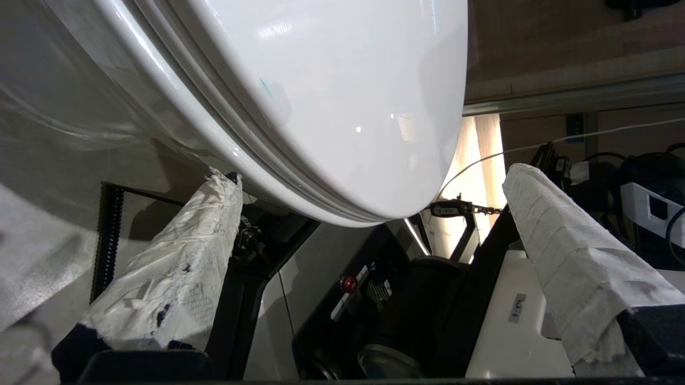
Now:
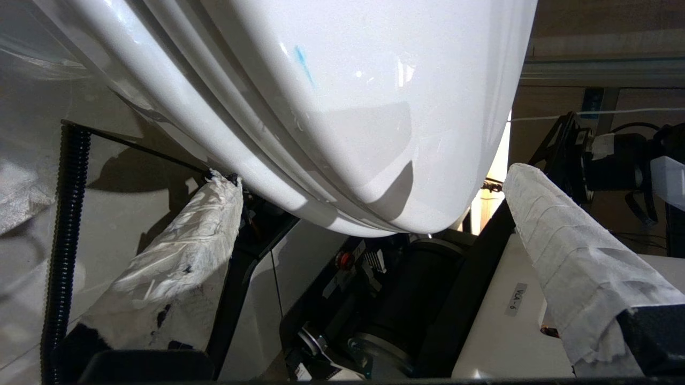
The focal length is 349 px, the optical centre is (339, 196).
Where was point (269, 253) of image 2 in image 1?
[278, 275]
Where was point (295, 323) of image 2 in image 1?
[308, 348]
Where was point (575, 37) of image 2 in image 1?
[546, 72]
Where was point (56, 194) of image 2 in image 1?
[95, 244]
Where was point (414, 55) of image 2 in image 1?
[351, 86]
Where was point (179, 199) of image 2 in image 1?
hidden
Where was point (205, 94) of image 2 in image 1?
[216, 116]
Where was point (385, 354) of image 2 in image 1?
[390, 359]
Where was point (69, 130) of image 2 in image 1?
[107, 188]
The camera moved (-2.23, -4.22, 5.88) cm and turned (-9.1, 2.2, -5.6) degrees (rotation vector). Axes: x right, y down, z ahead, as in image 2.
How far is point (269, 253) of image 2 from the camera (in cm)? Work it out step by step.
In image 1: (278, 275)
Lens distortion: small
Corrected for the turn = (278, 275) rotated by (9.1, -2.2, 5.6) degrees = (261, 212)
Parallax in y = 212 - 253 = -41 px
Pixels from centre = 212 - 196 = 16 px
Depth = (focal length * move down - pixels from centre * move ahead) / parallax = (349 * (-4.22) - 16 * 5.88) / (-41) = (-1472.78 - 94.08) / (-41) = -1566.86 / (-41) = 38.2 cm
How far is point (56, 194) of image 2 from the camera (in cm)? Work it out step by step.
In image 1: (95, 244)
Lens distortion: small
Corrected for the turn = (95, 244) rotated by (9.1, -2.2, 5.6) degrees = (75, 164)
Parallax in y = 164 - 194 = -30 px
Pixels from centre = 164 - 196 = -32 px
Depth = (focal length * move down - pixels from centre * move ahead) / parallax = (349 * (-4.22) - (-32) * 5.88) / (-30) = (-1472.78 - (-188.16)) / (-30) = -1284.62 / (-30) = 42.8 cm
